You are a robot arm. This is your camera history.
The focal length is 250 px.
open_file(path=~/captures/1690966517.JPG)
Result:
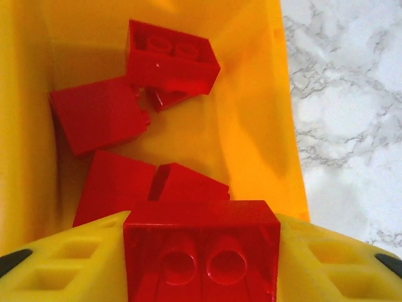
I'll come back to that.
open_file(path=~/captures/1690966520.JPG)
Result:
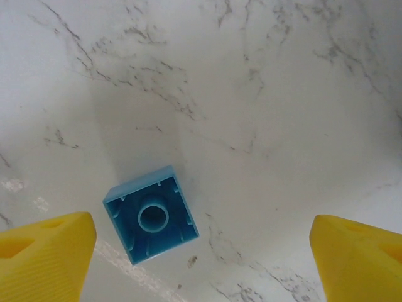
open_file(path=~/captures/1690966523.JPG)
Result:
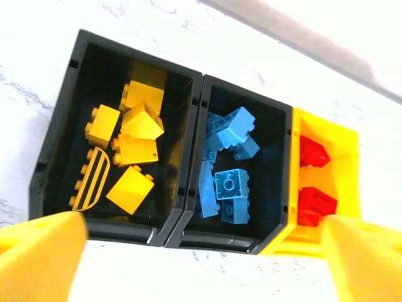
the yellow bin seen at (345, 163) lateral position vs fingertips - Right: 7.8 in.
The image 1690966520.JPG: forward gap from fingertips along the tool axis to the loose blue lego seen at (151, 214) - 0.6 in.
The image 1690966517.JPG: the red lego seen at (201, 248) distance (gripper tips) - 0.8 in.
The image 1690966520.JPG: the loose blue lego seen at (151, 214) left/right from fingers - Left: 0.9 in.
